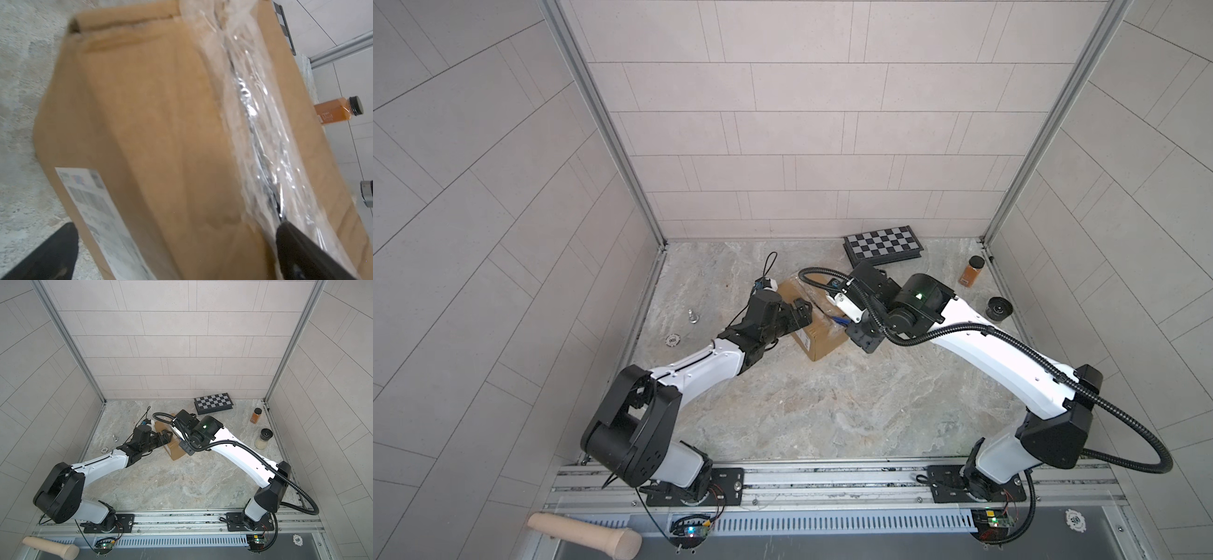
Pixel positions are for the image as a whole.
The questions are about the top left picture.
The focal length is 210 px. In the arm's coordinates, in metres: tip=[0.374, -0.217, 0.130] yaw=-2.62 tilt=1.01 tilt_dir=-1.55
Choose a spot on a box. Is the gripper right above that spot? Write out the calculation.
Box: at (162, 124)
Going straight down, the gripper lands at: (174, 234)
Error right in the picture ≈ -0.026 m
Error up in the picture ≈ 0.036 m
Picture right, in the arm's axes = (cos(yaw), sin(yaw)) = (cos(-2.62), sin(-2.62)) = (-0.867, -0.498)
Picture up, in the arm's axes = (-sin(yaw), cos(yaw)) = (0.498, -0.867)
Move = error right × picture right + error up × picture up = -0.026 × (-0.867, -0.498) + 0.036 × (0.498, -0.867) = (0.040, -0.018) m
Target = tip + move = (0.374, -0.217) + (0.040, -0.018) = (0.414, -0.235) m
Distance to move = √(0.040² + (-0.018)²) = 0.044 m
Lined up (within 0.02 m)? 0.044 ≥ 0.02, so no
